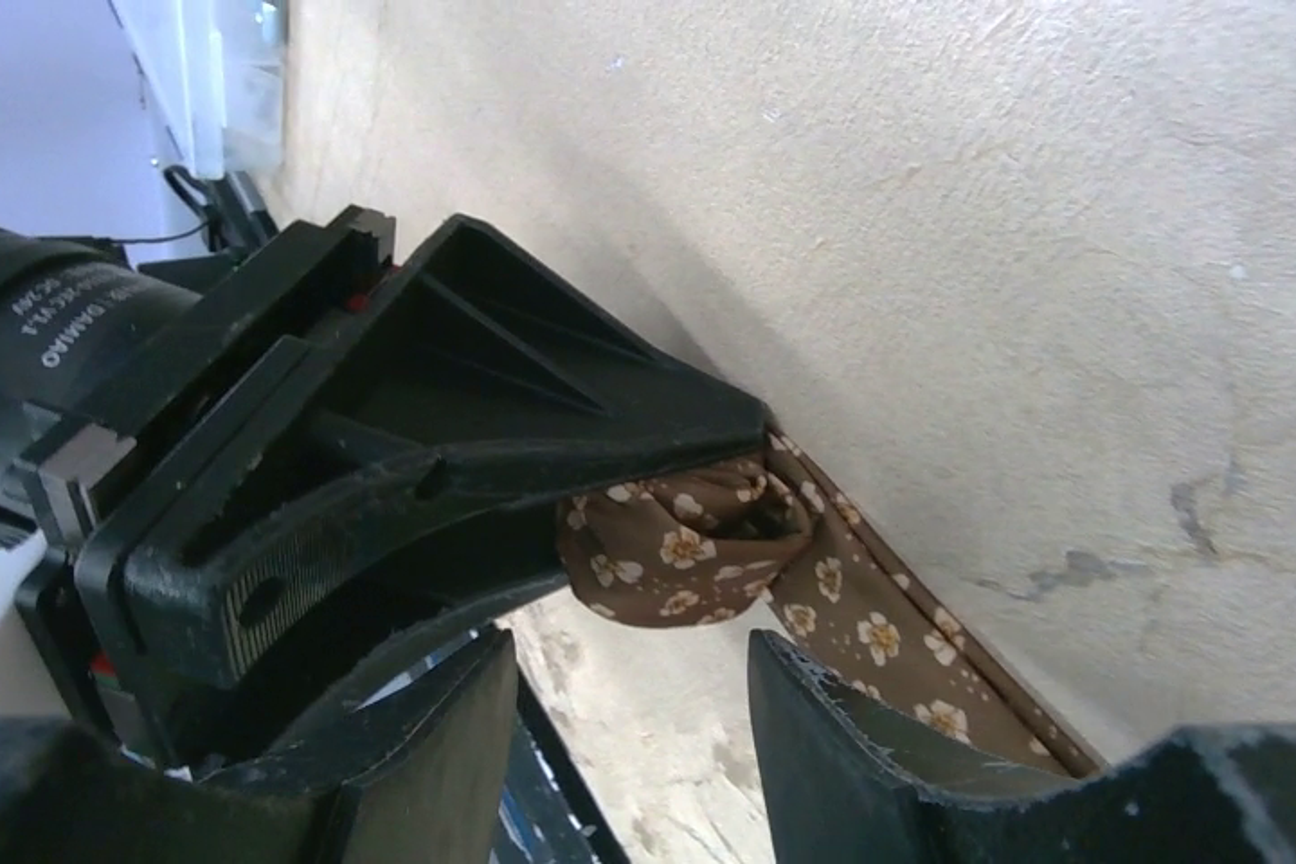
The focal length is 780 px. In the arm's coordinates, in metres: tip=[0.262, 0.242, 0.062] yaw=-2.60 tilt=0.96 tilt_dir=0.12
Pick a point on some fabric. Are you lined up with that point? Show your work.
Fabric: pixel (717, 539)
Where the gripper would land, going straight down: (773, 564)
Error right in the image: about -0.007 m
Error up in the image: about 0.006 m
Image right, in the arm's axes = (cos(yaw), sin(yaw)) = (cos(-2.60), sin(-2.60)) = (-0.857, -0.516)
Image up, in the arm's axes = (-sin(yaw), cos(yaw)) = (0.516, -0.857)
Move = error right * image right + error up * image up = -0.007 * (-0.857, -0.516) + 0.006 * (0.516, -0.857) = (0.009, -0.002) m
Target = tip + move = (0.262, 0.242) + (0.009, -0.002) = (0.271, 0.240) m
Distance to move = sqrt(0.009^2 + (-0.002)^2) = 0.009 m
Lined up (within 0.02 m)? 0.009 < 0.02, so yes
